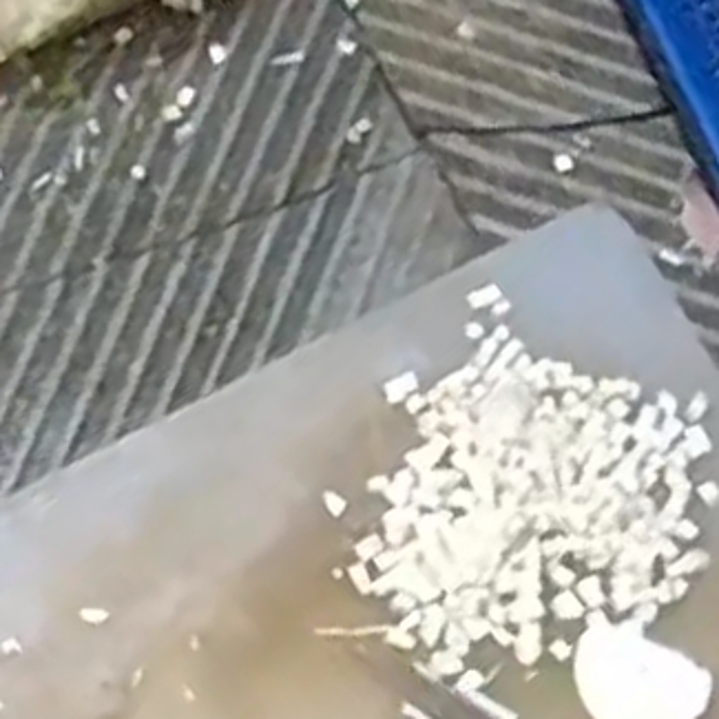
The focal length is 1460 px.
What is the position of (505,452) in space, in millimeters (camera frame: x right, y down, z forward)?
(47, 30, 465)

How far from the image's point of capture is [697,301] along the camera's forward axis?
488 mm

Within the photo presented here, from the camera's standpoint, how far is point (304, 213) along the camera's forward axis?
503 millimetres

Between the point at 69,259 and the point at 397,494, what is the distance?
137mm

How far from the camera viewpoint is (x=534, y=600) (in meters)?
0.454

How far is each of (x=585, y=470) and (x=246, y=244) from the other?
5.43 inches

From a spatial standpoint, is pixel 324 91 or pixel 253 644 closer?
pixel 253 644

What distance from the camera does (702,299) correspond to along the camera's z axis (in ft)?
1.601

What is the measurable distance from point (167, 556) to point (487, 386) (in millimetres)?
115

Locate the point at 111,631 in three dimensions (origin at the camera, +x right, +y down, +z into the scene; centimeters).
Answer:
(-7.6, 8.4, 45.8)

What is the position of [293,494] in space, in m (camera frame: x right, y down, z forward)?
(-0.021, 0.043, 0.468)

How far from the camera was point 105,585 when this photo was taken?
46.2 cm

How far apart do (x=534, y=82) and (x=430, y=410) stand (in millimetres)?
129

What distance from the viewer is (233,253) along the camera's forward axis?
0.499 meters

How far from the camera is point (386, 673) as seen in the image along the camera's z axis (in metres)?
0.451

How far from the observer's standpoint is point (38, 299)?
495mm

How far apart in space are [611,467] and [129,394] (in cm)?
15.9

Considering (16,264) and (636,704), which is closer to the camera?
(636,704)

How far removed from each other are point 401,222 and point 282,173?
0.045 m

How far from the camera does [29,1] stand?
0.510 meters

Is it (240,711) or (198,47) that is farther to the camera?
(198,47)
